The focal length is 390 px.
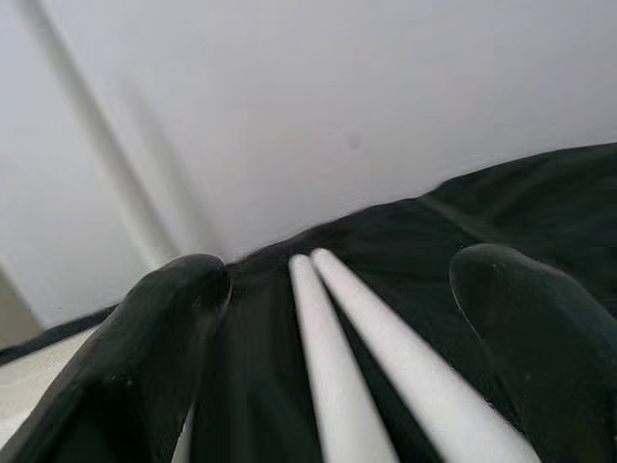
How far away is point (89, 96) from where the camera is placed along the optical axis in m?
0.508

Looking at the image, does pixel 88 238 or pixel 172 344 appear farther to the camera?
pixel 88 238

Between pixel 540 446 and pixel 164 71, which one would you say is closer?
pixel 540 446

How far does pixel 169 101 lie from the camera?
21.59 inches

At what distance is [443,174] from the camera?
0.588 m

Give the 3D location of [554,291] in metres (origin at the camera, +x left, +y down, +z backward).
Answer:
(-0.044, 0.012, -0.069)

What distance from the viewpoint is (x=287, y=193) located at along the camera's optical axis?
0.598m

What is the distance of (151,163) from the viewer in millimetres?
574

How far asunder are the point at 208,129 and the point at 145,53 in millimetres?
127

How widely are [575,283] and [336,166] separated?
1.724 feet

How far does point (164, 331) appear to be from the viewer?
0.066 meters

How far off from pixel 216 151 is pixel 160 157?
82 millimetres

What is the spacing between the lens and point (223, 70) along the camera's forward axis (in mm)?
540

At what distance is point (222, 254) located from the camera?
0.619 metres

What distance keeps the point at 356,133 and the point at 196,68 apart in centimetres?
24.3

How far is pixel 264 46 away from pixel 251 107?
8.3 centimetres

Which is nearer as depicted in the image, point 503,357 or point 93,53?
point 503,357

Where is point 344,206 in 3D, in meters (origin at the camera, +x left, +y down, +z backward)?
(-0.054, -0.029, -0.603)

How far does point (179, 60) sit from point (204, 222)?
23.3 centimetres

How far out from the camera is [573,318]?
0.064 metres

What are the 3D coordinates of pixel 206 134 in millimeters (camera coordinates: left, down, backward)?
(150, -133, -569)
